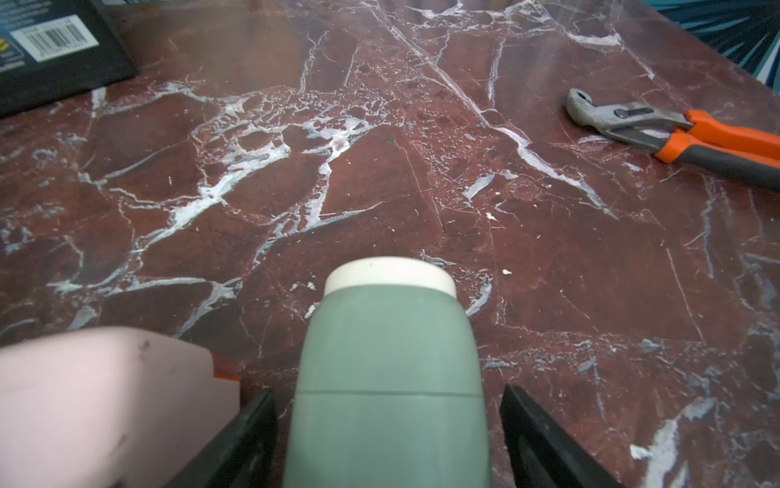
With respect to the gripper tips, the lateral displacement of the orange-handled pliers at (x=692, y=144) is 23.7 centimeters to the right.
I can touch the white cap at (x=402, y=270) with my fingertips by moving 0.4 centimeters to the right, 4.1 centimeters up and 1.1 centimeters forward.
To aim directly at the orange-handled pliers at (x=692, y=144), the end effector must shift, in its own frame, up.
